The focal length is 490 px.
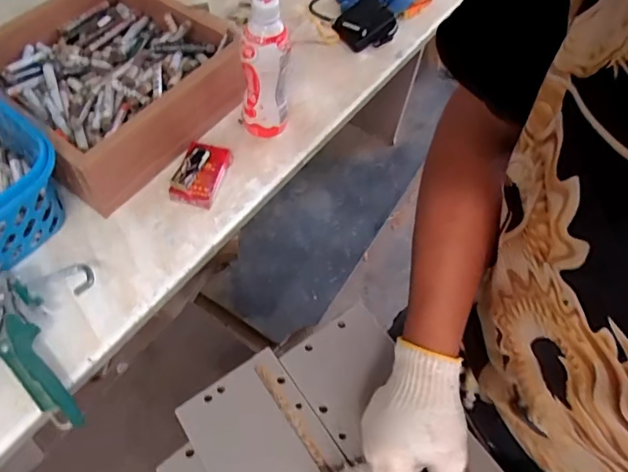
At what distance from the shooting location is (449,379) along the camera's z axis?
0.44 meters

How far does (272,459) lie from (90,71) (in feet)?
1.85

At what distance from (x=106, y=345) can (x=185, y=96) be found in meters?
0.31

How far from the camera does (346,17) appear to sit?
0.80 metres

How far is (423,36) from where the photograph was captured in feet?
2.74

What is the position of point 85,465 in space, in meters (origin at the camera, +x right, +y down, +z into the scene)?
(-0.282, 0.280, 0.605)

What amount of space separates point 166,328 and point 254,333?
0.64m

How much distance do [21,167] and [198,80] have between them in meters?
0.24

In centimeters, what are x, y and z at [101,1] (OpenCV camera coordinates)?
(-32.4, -35.6, 69.8)

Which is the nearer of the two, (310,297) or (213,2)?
(213,2)

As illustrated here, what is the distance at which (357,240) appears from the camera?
4.985ft

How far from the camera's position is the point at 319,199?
5.030ft

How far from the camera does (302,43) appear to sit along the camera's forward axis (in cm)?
78.8

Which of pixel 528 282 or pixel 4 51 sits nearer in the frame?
pixel 528 282

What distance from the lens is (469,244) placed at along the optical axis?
45.1 centimetres

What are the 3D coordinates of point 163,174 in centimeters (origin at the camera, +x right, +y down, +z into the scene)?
(-20.3, -8.3, 64.2)

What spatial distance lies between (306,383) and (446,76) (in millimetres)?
1584

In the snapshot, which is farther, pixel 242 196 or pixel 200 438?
pixel 242 196

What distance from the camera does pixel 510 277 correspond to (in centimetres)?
40.8

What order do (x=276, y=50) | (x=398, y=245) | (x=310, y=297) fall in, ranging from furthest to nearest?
(x=398, y=245), (x=310, y=297), (x=276, y=50)

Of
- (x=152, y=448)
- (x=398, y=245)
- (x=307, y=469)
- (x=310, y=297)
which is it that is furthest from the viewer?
(x=398, y=245)

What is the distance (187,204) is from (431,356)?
34.8 cm

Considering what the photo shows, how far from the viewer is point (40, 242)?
0.57 metres
